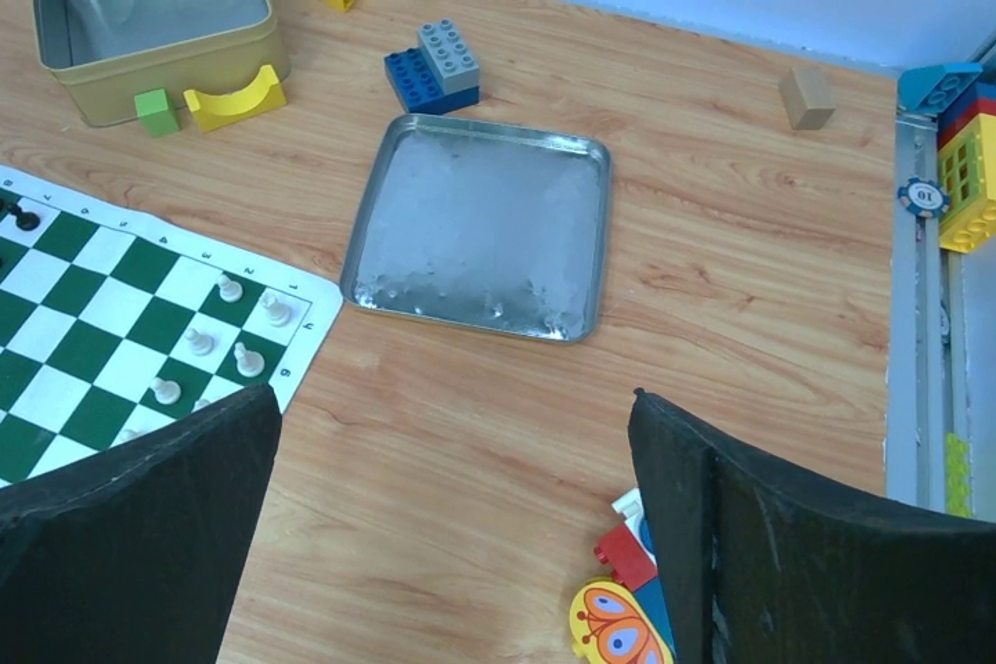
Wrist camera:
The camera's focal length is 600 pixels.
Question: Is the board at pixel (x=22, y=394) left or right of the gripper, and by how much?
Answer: left: 30.0 centimeters

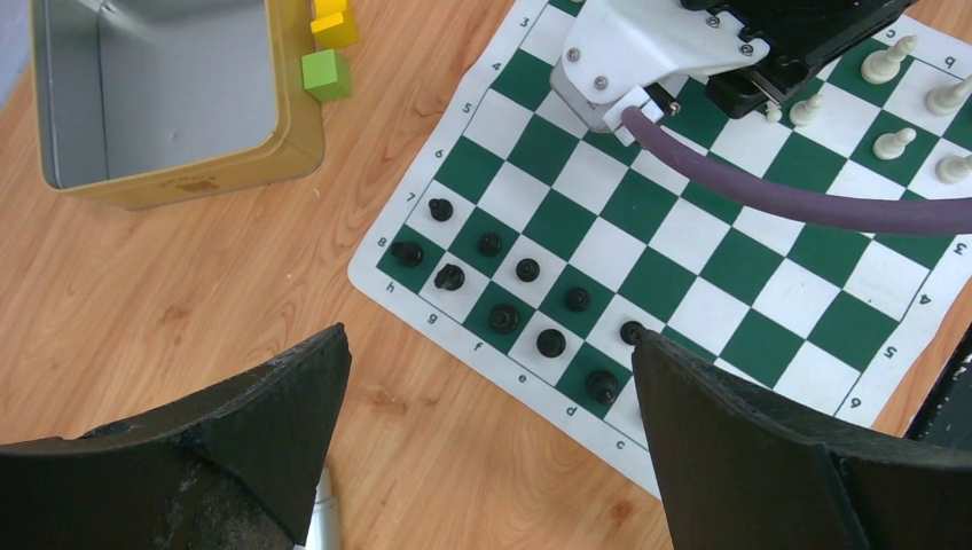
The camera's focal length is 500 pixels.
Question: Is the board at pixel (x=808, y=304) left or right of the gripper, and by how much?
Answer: right: 19.4 centimeters

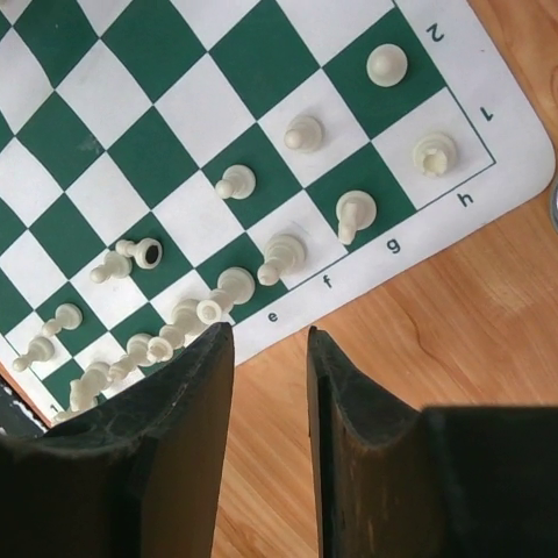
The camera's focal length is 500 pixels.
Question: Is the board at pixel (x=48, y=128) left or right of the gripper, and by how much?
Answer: left: 11.8 centimeters

